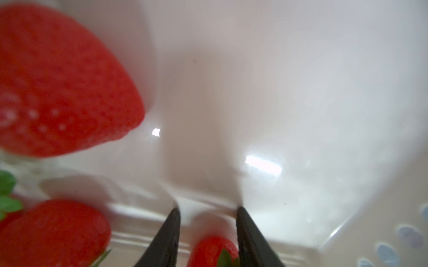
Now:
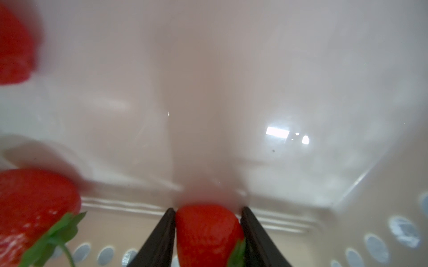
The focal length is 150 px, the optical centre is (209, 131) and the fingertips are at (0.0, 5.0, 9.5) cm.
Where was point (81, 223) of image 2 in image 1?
[105, 260]
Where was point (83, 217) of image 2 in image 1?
[108, 254]
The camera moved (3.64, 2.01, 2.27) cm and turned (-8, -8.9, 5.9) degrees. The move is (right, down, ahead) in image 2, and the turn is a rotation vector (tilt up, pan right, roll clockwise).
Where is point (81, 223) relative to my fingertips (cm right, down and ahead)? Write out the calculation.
In image 1: (105, 260)
Lens distortion: small
With the camera's turn undone = (105, 260) rotated by (8, 8.9, -5.9) degrees = (154, 226)
Disparity in x = 154 - 81 = 73 px
Pixels from centre = 154 - 209 = -55 px
Depth = (focal length * move right - pixels from centre * move ahead) / disparity = (150 * 3.64 - (-55) * 2.27) / 73 = (546 - (-124.85)) / 73 = 670.85 / 73 = 9.2 cm
Right of the camera: about -7.9 cm
Down from the camera: about 5.3 cm
Offset = (right, down, depth) - fingertips = (-7.9, 5.3, 9.2) - (0.0, 5.0, 9.5) = (-7.9, 0.3, -0.3) cm
Between the fingers? no
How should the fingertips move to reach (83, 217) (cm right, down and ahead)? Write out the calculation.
In image 1: (108, 254)
Lens distortion: small
With the camera's turn undone = (108, 254) rotated by (8, 8.9, -5.9) degrees = (156, 222)
Disparity in x = 156 - 83 = 73 px
Pixels from centre = 156 - 209 = -53 px
Depth = (focal length * move right - pixels from centre * move ahead) / disparity = (150 * 3.64 - (-53) * 2.27) / 73 = (546 - (-120.31)) / 73 = 666.31 / 73 = 9.1 cm
Right of the camera: about -7.7 cm
Down from the camera: about 4.9 cm
Offset = (right, down, depth) - fingertips = (-7.7, 4.9, 9.1) - (0.0, 5.0, 9.5) = (-7.7, -0.1, -0.4) cm
Between the fingers? no
